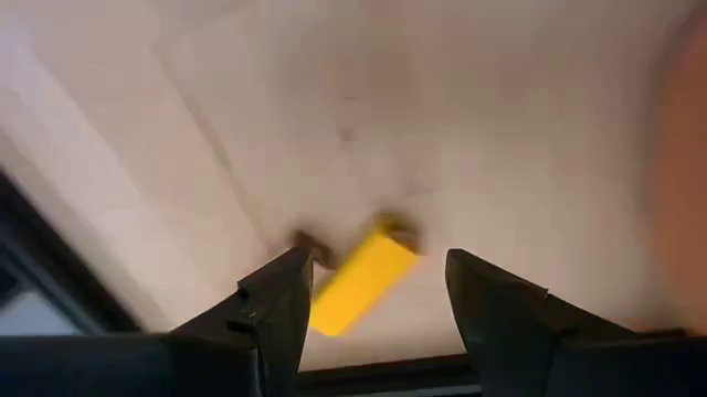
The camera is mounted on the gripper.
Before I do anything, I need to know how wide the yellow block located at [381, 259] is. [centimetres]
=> Approximately 2.4 centimetres.
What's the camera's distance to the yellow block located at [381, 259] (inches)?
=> 6.3 inches or so.
